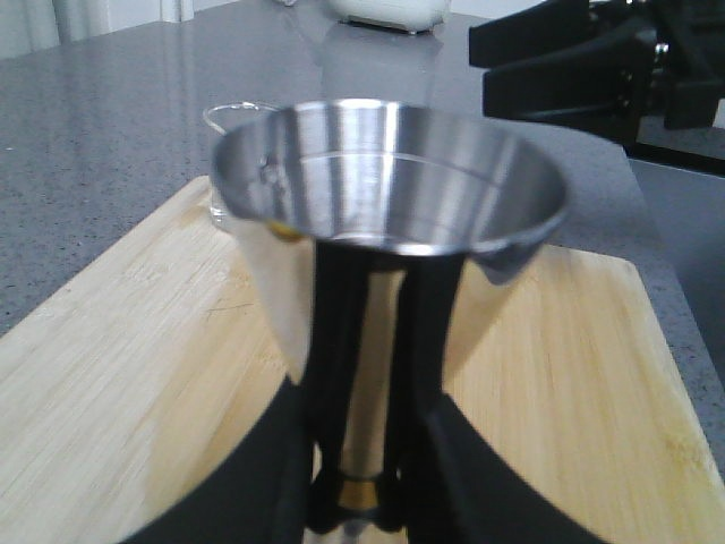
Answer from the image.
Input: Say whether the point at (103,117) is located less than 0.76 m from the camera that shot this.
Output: Yes
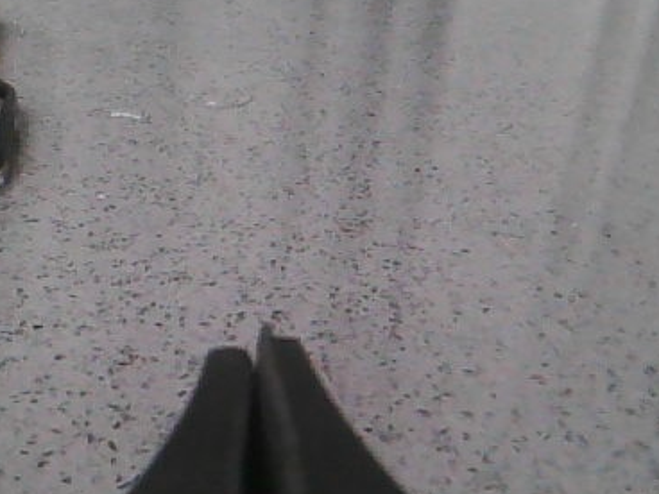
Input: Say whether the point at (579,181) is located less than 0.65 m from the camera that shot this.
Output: Yes
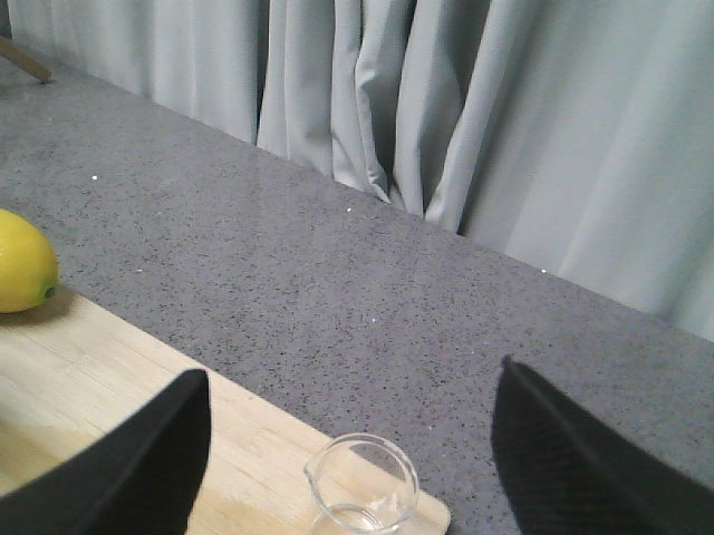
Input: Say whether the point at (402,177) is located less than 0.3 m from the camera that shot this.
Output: No
